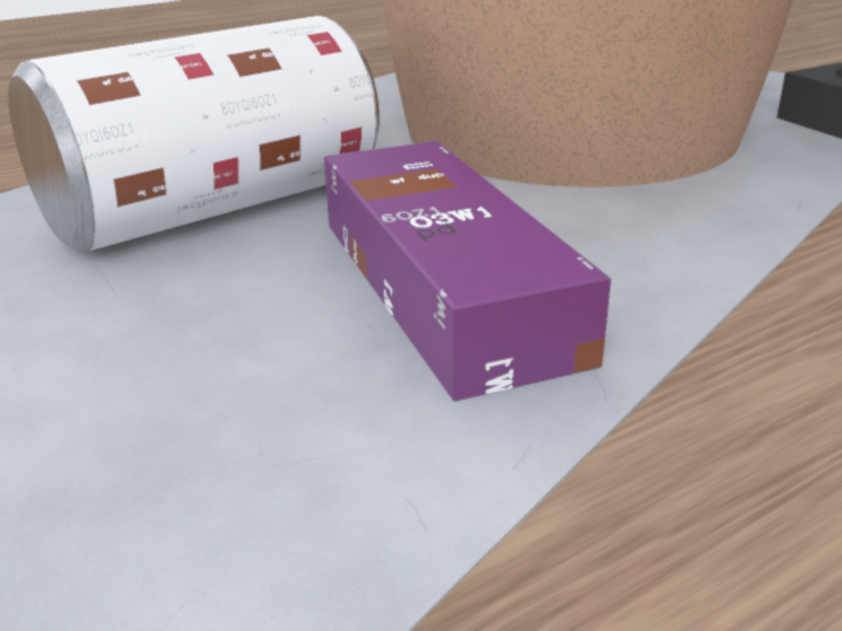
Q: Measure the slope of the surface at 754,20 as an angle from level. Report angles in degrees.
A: approx. 83 deg
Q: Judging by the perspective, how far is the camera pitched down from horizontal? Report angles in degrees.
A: approx. 29 deg
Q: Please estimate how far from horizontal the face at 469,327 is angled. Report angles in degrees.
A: approx. 90 deg
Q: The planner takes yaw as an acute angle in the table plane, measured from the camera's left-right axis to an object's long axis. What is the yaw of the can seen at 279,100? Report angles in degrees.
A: approx. 39 deg
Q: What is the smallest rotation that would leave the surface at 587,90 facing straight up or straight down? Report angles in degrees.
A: approx. 81 deg
